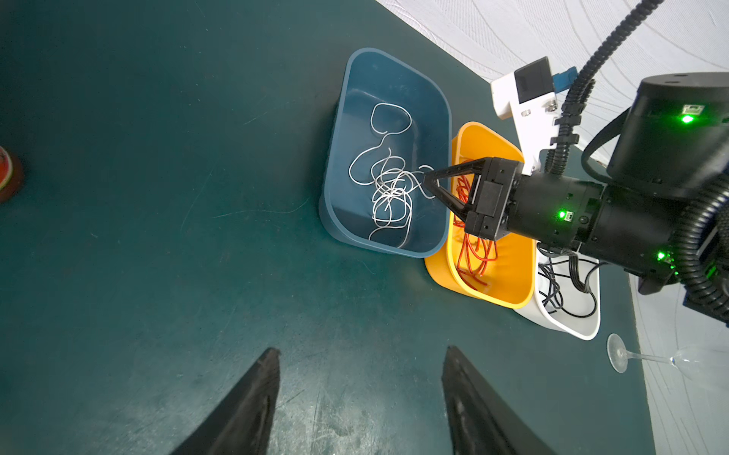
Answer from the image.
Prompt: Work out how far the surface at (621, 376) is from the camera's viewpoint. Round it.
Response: About 0.51 m

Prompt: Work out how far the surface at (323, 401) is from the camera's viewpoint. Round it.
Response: About 0.27 m

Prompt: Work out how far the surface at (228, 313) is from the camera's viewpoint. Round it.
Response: About 0.25 m

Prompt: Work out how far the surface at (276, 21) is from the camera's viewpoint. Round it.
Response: About 0.35 m

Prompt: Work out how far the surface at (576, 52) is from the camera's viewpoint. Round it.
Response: About 0.46 m

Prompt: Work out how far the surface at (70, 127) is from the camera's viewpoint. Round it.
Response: About 0.23 m

